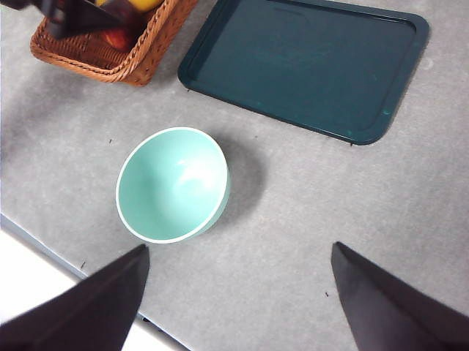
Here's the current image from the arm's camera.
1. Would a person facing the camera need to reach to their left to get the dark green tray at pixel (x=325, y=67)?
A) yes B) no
A)
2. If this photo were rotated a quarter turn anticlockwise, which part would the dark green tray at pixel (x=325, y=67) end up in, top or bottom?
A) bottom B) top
B)
